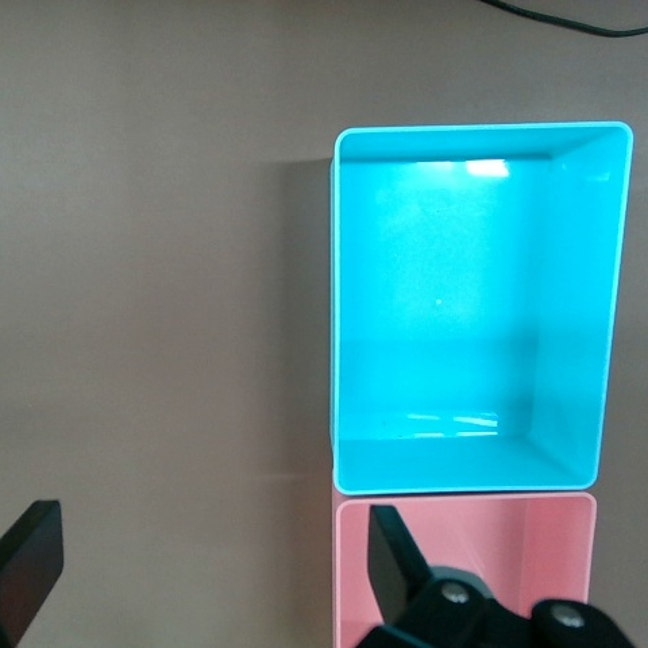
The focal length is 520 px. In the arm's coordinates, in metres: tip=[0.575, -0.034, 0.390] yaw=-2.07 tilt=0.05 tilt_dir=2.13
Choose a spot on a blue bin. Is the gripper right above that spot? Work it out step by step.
Blue bin: pixel (335, 297)
Where the gripper would land: (249, 323)
Gap right in the image ≈ 0.078 m
Gap up in the image ≈ 0.036 m
Image right, in the arm's axes = (cos(yaw), sin(yaw)) = (cos(-2.07), sin(-2.07)) = (-0.479, -0.878)
Image up, in the arm's axes = (-sin(yaw), cos(yaw)) = (0.878, -0.479)
Move = gap right * image right + gap up * image up = 0.078 * (-0.479, -0.878) + 0.036 * (0.878, -0.479) = (-0.006, -0.086) m
Goal = tip + move = (0.575, -0.034) + (-0.006, -0.086) = (0.569, -0.120) m
Length of the move = sqrt((-0.006)^2 + (-0.086)^2) = 0.086 m
Lined up (within 0.02 m)? 0.086 >= 0.02, so no
